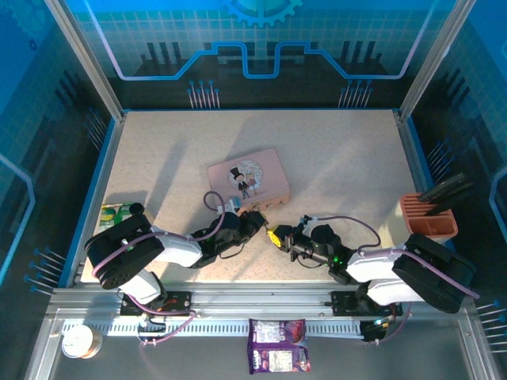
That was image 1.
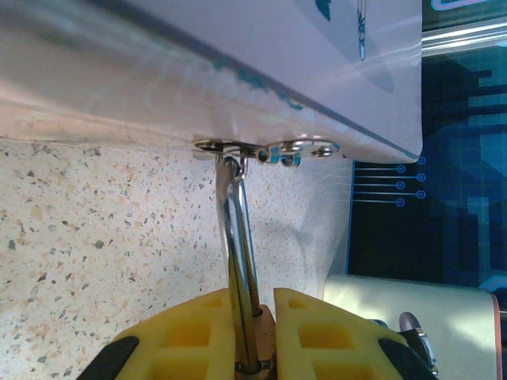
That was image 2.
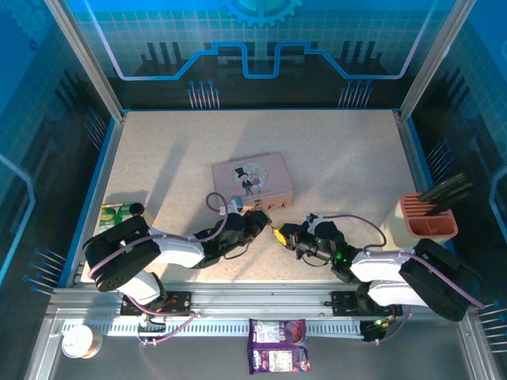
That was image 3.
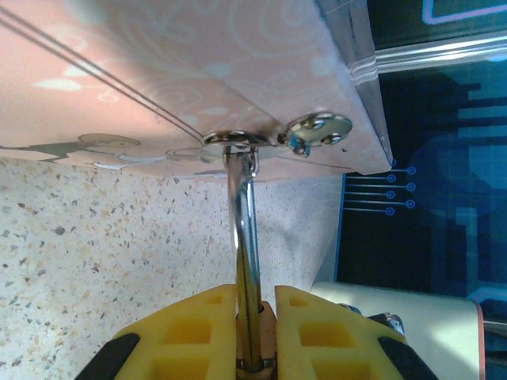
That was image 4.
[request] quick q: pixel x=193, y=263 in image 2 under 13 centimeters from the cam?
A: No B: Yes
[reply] A
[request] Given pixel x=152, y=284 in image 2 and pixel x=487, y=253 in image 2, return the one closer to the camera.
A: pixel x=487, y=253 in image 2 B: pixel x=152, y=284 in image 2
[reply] B
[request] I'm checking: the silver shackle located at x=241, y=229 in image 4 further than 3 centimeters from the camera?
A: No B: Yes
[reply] B
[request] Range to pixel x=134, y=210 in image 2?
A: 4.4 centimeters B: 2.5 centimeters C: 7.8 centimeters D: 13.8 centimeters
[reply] D
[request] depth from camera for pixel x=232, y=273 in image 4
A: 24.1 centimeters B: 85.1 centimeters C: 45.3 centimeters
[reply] A
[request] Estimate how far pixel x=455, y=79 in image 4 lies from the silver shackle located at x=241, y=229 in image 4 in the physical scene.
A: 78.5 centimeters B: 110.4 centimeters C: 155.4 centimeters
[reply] A
